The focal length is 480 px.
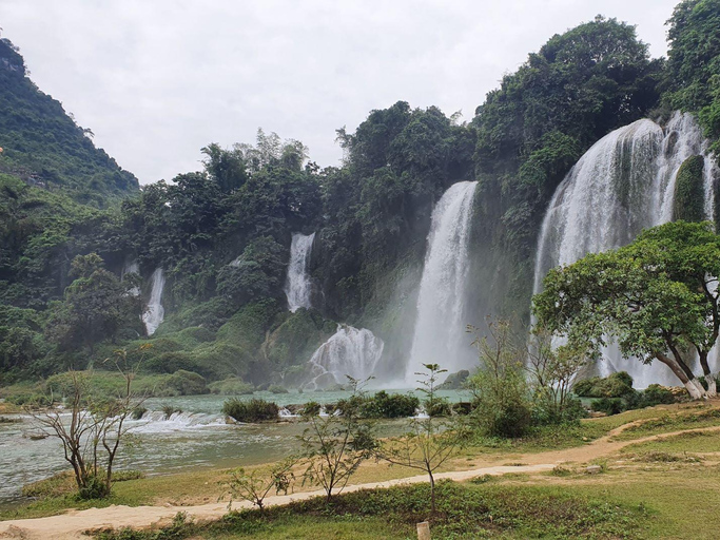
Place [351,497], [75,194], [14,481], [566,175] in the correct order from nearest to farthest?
1. [351,497]
2. [14,481]
3. [566,175]
4. [75,194]

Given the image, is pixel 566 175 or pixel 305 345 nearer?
pixel 566 175

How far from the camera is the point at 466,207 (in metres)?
37.4

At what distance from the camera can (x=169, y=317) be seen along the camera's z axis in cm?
5058

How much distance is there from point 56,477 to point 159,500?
4.25m

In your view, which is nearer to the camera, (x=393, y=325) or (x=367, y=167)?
(x=393, y=325)

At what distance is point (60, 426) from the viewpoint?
844 cm

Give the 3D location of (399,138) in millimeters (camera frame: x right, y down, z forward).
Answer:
(3477, -11630, 42893)

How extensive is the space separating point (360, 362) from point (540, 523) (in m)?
34.4

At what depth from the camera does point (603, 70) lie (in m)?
33.7

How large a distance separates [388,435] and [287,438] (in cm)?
338

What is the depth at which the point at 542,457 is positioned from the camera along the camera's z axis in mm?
9590

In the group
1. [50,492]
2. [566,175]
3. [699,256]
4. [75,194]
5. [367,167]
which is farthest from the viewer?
[75,194]

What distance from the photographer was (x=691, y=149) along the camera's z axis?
2407 centimetres

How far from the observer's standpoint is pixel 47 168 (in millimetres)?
74982

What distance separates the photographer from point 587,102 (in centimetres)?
3212

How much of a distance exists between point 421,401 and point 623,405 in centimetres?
819

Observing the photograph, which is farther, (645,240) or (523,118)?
(523,118)

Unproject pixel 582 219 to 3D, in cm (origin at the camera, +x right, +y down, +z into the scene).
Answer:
(1243, -280, 2677)

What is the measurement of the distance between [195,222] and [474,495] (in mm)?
52943

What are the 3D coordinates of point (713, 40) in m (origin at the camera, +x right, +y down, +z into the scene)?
(19.51, -12.66, 26.29)

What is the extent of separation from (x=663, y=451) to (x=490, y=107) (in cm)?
3244

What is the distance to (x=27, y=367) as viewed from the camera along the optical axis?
131ft
